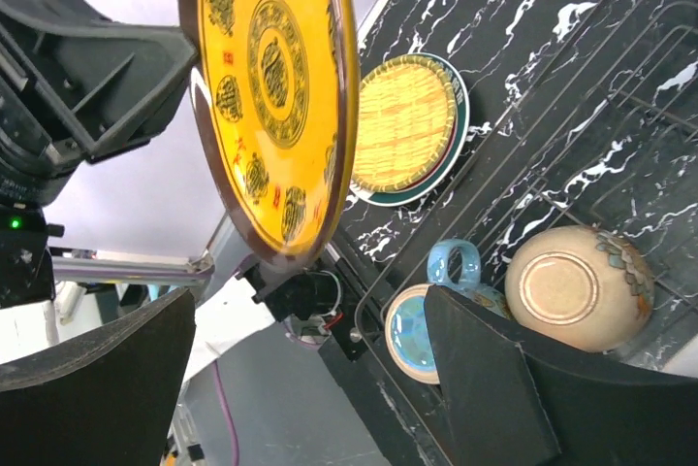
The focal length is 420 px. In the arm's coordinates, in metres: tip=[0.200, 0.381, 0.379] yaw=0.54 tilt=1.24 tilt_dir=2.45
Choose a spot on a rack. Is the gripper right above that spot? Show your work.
Rack: pixel (614, 165)
Spot straight below the gripper: (541, 314)
Offset right in the picture ≈ 0.059 m
Offset up in the picture ≈ 0.137 m
Picture right, in the arm's axes = (cos(yaw), sin(yaw)) = (cos(0.54), sin(0.54)) = (0.858, 0.514)
Picture up, in the arm's axes = (-sin(yaw), cos(yaw)) = (-0.514, 0.858)
Move = offset right × picture right + offset up × picture up = 0.059 × (0.858, 0.514) + 0.137 × (-0.514, 0.858) = (-0.020, 0.148) m
New position = tip + move = (0.200, 0.381) + (-0.020, 0.148) = (0.180, 0.529) m
Length of the move = √((-0.020)² + 0.148²) = 0.149 m
Lined up (within 0.02 m)? 0.149 ≥ 0.02, so no
